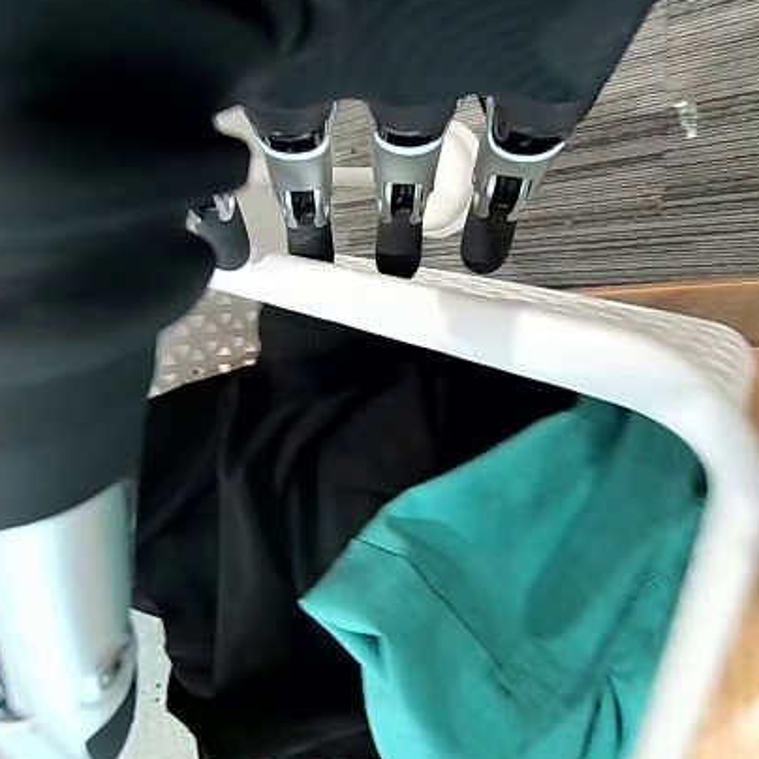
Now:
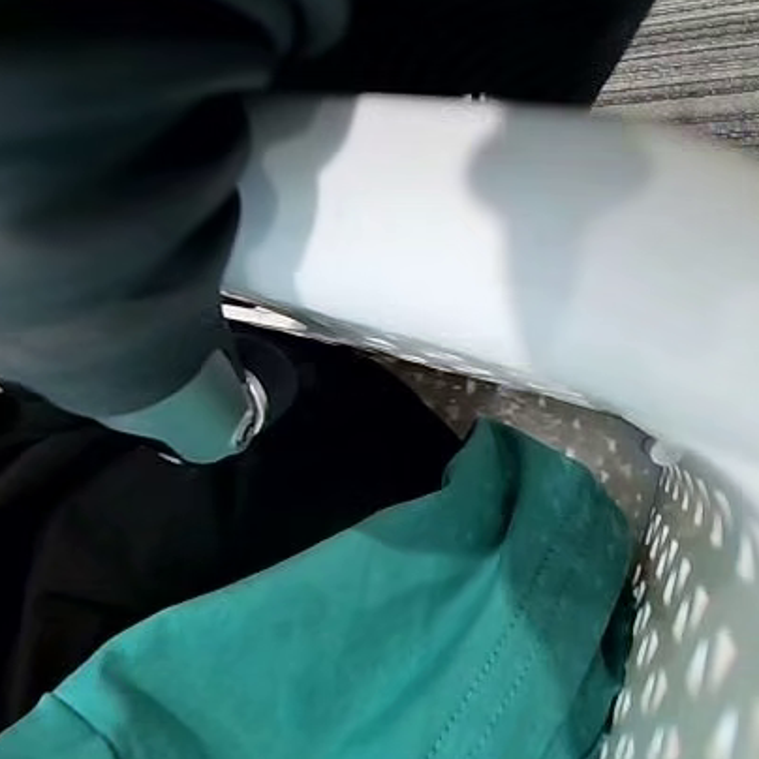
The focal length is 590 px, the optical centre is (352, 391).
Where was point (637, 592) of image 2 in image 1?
hidden
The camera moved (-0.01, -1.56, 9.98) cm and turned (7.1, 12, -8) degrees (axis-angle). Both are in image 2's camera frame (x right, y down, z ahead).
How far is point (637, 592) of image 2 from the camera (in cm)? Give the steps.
In image 1: hidden, so can't triangulate
Estimated depth: about 14.9 cm
